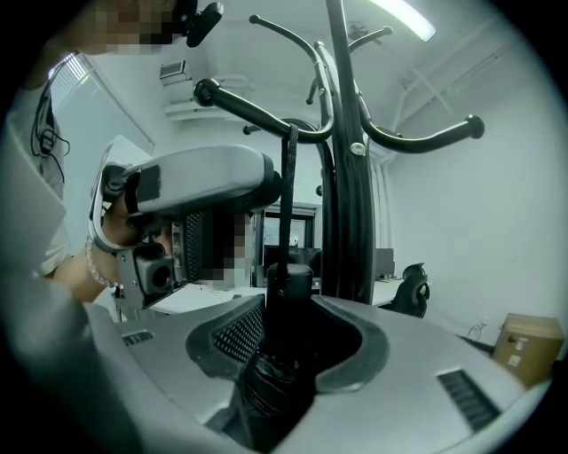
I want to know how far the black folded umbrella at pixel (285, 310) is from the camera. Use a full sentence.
Measured from the camera, the black folded umbrella at pixel (285, 310) is 9.3 centimeters away.
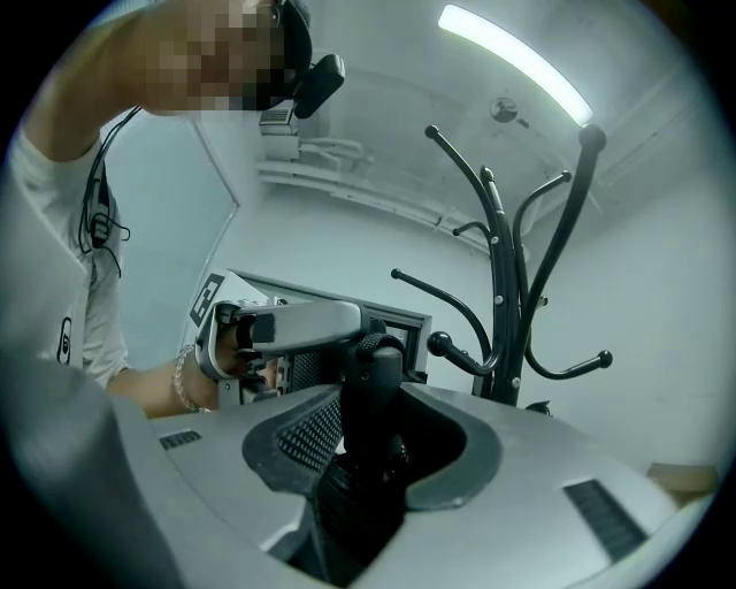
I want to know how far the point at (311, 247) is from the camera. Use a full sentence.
Measured from the camera, the point at (311, 247) is 178.0 centimeters away.
